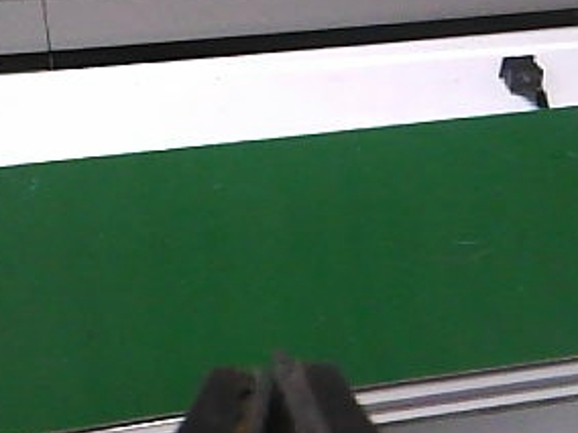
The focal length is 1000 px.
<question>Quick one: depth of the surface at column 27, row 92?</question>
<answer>60.4 cm</answer>
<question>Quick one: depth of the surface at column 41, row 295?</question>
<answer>38.9 cm</answer>
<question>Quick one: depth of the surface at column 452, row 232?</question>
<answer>42.3 cm</answer>
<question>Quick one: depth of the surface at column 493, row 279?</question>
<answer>40.4 cm</answer>
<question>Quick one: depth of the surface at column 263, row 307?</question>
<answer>38.9 cm</answer>
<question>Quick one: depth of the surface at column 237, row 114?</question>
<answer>59.8 cm</answer>
